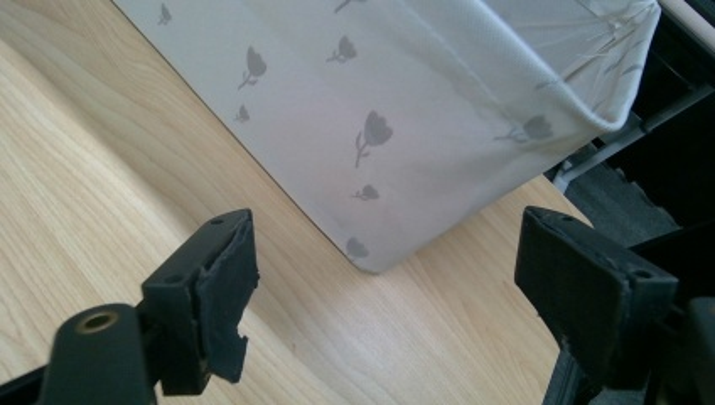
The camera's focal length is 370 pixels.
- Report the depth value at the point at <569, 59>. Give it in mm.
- 363 mm
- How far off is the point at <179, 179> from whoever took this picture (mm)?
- 262 mm
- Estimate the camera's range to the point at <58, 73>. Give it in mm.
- 262 mm
